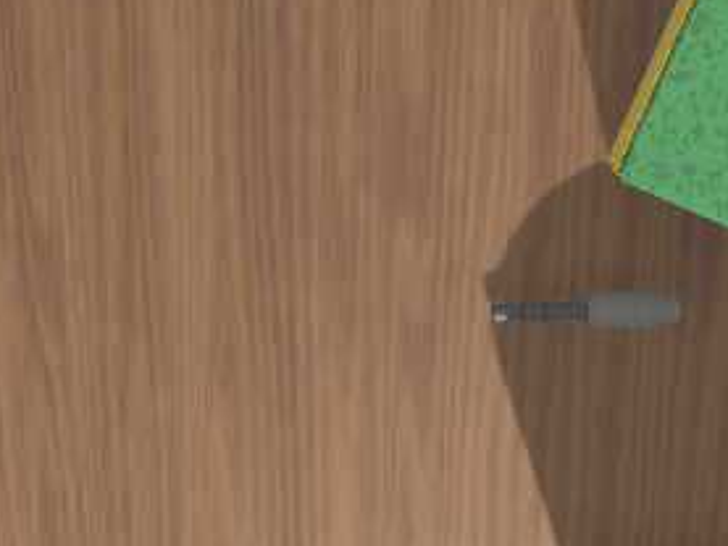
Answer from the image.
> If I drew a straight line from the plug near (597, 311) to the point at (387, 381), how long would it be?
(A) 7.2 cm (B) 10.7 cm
(A) 7.2 cm
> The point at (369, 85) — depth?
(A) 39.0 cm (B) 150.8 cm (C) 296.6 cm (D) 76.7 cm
(A) 39.0 cm
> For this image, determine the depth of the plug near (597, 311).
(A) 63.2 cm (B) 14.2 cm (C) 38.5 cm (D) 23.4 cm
(C) 38.5 cm
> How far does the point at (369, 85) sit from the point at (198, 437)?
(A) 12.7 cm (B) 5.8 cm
(A) 12.7 cm
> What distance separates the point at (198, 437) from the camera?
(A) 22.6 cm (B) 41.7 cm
(B) 41.7 cm
